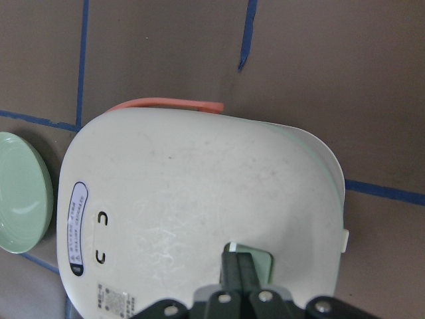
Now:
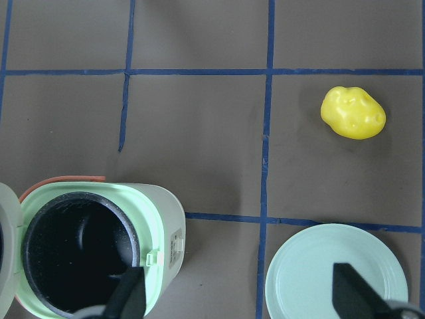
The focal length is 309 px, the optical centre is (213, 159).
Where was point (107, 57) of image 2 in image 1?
out of view
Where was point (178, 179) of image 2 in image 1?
[334, 121]
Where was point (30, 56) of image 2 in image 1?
out of view
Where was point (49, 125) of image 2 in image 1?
[145, 28]
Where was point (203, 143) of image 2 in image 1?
[392, 59]
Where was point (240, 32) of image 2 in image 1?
out of view
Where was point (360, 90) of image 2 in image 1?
out of view
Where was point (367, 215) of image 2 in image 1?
out of view
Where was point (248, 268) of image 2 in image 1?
out of view
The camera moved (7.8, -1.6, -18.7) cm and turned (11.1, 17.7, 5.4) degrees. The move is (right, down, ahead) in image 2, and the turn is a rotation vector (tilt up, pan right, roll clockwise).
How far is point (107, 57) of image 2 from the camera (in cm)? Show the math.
In image 1: out of view, so can't triangulate
Depth by eye ≈ 54.9 cm
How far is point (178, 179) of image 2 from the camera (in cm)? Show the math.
In image 1: (334, 121)
Lens distortion: small
With the camera's turn undone = (334, 121) rotated by (-11.1, -17.7, -5.4) degrees = (231, 176)
Disparity in x = 231 - 178 = 53 px
Pixels from centre = 231 - 213 = 18 px
Depth = (focal length * move right - pixels from centre * move ahead) / disparity = (309 * 7.8 - 18 * (-18.7)) / 53 = (2410.2 - (-336.6)) / 53 = 2746.8 / 53 = 51.8 cm
